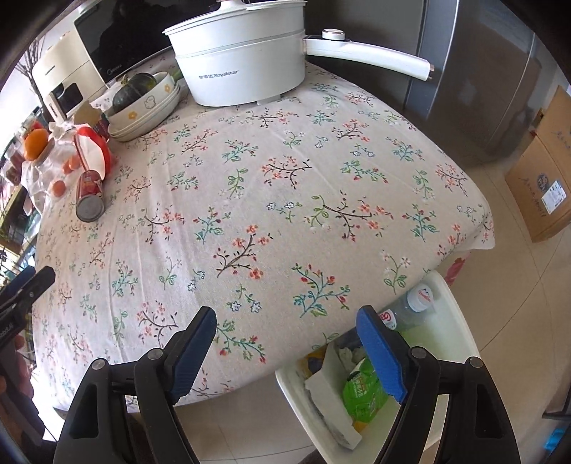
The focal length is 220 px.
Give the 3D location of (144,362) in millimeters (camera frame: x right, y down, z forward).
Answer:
(-54, 42, 63)

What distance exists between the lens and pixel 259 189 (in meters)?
0.226

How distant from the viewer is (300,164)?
0.234 metres

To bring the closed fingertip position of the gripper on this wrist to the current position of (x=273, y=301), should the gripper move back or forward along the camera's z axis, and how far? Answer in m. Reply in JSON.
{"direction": "forward", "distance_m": 0.049}

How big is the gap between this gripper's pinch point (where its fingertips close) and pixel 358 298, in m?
0.071

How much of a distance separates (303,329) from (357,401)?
20.8cm

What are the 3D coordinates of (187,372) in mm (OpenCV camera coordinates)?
(-40, 49, 72)

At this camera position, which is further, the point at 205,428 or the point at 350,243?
the point at 205,428

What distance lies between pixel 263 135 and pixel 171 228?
16.6 centimetres

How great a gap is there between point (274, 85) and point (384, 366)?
36.2 centimetres

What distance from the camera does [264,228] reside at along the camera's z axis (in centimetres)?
20.6

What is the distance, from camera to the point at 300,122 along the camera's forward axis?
0.268m

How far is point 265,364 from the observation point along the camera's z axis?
159 millimetres

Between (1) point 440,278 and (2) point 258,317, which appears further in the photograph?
(1) point 440,278

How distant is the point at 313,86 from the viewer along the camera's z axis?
31.3cm

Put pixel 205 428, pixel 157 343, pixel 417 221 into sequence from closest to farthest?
pixel 157 343
pixel 417 221
pixel 205 428

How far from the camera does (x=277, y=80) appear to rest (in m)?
0.261

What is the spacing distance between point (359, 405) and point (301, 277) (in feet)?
0.803

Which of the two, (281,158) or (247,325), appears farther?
(281,158)

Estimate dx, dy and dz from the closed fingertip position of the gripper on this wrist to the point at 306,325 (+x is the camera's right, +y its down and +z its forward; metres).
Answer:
(0.014, 0.023, 0.038)

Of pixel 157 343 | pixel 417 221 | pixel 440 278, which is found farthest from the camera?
pixel 440 278

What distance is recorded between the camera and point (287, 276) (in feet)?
0.610

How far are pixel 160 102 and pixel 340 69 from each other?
1.617ft

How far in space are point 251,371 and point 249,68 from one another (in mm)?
360

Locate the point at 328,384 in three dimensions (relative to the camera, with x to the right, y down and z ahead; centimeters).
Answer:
(5.6, 18.2, 25.5)

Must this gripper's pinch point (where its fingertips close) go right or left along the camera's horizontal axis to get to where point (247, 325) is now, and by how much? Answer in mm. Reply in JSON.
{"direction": "left", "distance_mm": 33}

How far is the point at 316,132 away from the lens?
256mm
